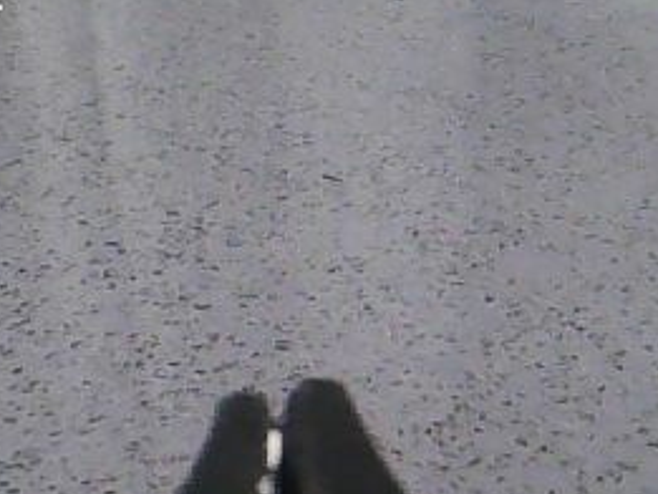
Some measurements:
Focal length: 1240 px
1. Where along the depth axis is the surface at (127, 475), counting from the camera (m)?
I'd say 0.249 m.
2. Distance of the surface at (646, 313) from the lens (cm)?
About 31.0 cm from the camera.
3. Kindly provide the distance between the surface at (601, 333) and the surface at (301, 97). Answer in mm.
They're about 157 mm apart.
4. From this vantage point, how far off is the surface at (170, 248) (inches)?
12.9 in from the camera.
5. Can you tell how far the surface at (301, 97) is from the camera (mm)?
It's roughly 420 mm from the lens.
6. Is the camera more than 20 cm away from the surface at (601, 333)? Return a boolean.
true
